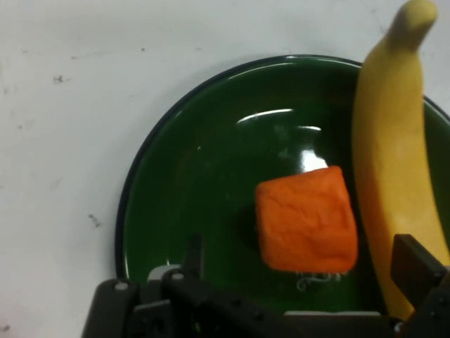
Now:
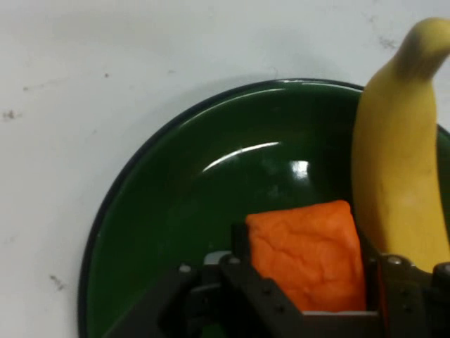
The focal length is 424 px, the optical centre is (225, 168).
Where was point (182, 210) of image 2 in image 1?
[204, 164]
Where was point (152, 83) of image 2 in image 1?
[181, 57]
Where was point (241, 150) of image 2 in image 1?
[256, 114]
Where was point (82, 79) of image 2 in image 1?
[121, 52]
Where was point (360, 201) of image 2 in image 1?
[357, 159]
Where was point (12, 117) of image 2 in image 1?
[61, 81]
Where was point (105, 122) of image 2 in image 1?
[140, 89]
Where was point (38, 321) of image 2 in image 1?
[79, 252]
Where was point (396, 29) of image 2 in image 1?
hidden
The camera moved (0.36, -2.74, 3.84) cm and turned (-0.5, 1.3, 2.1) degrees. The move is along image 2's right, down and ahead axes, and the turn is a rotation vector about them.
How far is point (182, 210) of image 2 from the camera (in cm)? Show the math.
In image 1: (204, 164)
Lens distortion: small
Without the rotation = (204, 164) rotated by (0.5, -1.3, -2.1) degrees = (194, 161)
Parallax in y = 161 − 210 = -49 px
Pixels from centre = 161 − 168 = -7 px
Depth = (focal length × move down − pixels from centre × move ahead) / parallax = (424 × (-2.74) − (-7) × 3.84) / (-49) = (-1161.76 − (-26.88)) / (-49) = -1134.88 / (-49) = 23.2 cm
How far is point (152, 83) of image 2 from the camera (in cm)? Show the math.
In image 1: (181, 57)
Lens distortion: small
Without the rotation = (181, 57) rotated by (0.5, -1.3, -2.1) degrees = (167, 55)
Parallax in y = 55 − 83 = -28 px
Pixels from centre = 55 − 168 = -113 px
Depth = (focal length × move down − pixels from centre × move ahead) / parallax = (424 × (-2.74) − (-113) × 3.84) / (-28) = (-1161.76 − (-433.92)) / (-28) = -727.84 / (-28) = 26.0 cm
